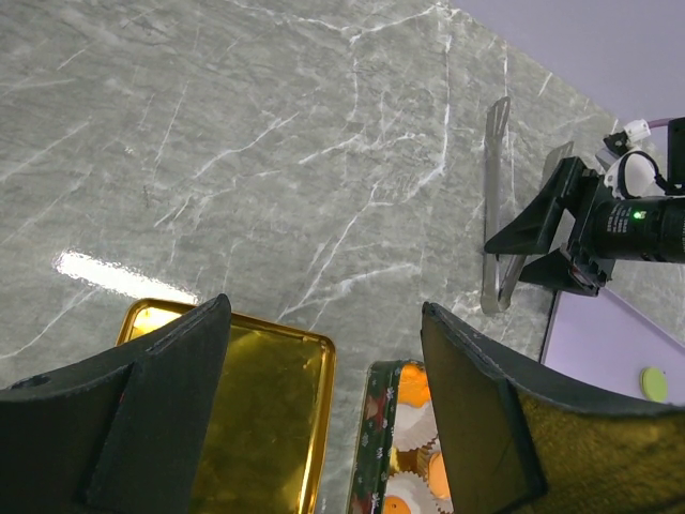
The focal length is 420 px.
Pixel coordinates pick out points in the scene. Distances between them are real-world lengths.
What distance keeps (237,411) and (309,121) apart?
0.946 feet

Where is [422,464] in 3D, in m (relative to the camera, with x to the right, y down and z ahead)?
(0.071, 0.179, 0.364)

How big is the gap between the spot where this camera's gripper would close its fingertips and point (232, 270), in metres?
0.235

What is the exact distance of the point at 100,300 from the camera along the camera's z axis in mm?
320

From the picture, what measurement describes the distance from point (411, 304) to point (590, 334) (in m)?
0.271

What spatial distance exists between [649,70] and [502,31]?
0.718 feet

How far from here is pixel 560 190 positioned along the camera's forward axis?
1.307 feet

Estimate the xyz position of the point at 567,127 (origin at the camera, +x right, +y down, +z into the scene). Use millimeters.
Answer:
(337, -196, 617)

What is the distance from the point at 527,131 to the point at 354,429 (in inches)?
18.02

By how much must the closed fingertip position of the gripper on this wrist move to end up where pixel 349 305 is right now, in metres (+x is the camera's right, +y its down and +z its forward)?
(0.014, 0.027, 0.255)

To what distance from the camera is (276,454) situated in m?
0.345

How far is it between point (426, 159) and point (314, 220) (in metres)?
0.168

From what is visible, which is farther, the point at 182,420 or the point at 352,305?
the point at 352,305

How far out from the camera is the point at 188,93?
0.388 m

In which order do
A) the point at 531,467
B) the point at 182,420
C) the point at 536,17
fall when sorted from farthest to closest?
the point at 536,17, the point at 182,420, the point at 531,467

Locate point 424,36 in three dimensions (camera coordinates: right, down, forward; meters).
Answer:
(0.107, -0.287, 0.535)

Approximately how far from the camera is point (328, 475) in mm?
359

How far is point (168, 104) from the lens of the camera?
378 mm

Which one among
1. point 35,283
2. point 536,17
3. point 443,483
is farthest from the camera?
point 536,17

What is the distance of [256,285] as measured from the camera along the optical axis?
373mm

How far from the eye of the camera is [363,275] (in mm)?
419

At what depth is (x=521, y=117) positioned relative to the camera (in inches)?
22.74

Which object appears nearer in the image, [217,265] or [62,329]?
[62,329]

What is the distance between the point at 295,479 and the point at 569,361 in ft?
1.181

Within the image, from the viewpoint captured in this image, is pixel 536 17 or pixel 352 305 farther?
pixel 536 17

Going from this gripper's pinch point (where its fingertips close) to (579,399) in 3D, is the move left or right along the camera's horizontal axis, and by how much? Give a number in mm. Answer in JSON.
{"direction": "right", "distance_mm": 43}

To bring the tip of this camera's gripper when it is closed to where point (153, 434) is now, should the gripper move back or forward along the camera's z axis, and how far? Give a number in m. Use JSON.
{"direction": "back", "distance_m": 0.058}
